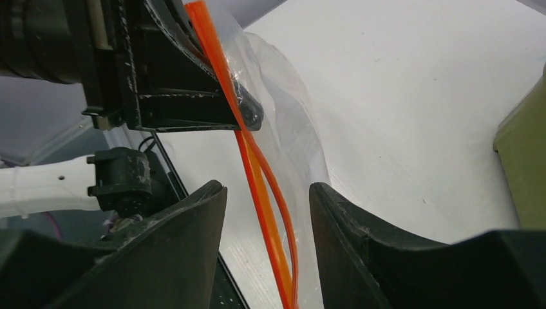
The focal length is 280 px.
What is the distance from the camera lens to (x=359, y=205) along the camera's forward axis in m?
0.428

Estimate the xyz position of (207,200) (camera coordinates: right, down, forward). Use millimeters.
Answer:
(-26, 19, 111)

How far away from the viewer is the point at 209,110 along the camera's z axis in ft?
0.601

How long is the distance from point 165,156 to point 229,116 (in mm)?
395

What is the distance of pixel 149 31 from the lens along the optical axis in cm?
15.9

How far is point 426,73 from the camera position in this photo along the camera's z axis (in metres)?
0.490

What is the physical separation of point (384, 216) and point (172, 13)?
38.2 cm

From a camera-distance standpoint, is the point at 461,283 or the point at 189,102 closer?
the point at 461,283

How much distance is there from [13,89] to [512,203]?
858 mm

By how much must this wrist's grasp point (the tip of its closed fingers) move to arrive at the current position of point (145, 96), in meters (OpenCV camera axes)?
(-0.075, -0.053, 0.021)

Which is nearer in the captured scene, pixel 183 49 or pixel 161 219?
pixel 161 219

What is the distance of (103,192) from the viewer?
357 millimetres

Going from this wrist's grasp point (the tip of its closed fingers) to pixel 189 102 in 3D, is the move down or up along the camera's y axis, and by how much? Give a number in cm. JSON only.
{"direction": "up", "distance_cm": 5.2}

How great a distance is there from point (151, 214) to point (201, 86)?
0.351 m

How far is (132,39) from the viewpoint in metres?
0.153

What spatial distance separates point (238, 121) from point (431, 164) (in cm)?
37.2

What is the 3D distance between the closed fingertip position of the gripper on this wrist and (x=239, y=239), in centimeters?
32.6

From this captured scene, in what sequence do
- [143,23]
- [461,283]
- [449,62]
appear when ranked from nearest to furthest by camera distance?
[461,283]
[143,23]
[449,62]

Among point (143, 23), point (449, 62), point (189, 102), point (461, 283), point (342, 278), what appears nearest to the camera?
point (461, 283)

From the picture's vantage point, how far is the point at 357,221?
3.52 inches

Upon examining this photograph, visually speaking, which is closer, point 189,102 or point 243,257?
point 189,102

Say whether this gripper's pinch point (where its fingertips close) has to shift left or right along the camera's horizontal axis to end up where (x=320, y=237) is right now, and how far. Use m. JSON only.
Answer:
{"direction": "right", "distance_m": 0.024}

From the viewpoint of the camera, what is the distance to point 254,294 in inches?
16.20

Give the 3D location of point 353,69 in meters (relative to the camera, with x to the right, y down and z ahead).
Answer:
(0.156, -0.160, 0.526)

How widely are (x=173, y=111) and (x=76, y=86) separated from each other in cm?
53.5

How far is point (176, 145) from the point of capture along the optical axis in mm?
546

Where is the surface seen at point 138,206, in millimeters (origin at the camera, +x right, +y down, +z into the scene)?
(-191, 76, 398)
